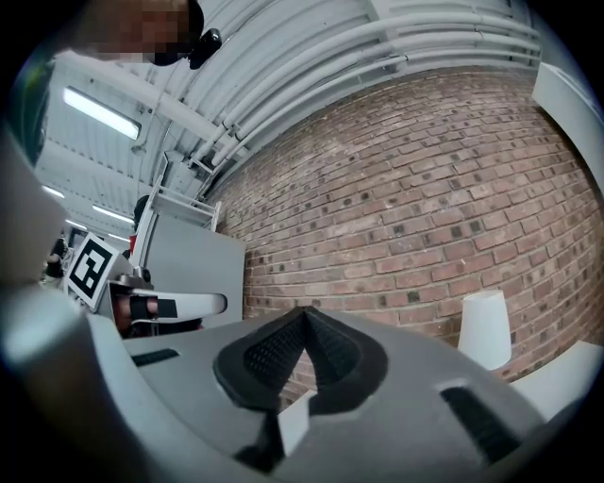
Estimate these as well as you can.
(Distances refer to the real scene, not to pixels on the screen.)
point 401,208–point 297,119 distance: 1.20 m
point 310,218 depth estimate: 0.69 m
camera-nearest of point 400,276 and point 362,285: Point 400,276
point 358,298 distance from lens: 0.48 m
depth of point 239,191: 1.27 m
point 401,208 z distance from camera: 0.47 m
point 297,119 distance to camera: 1.06 m
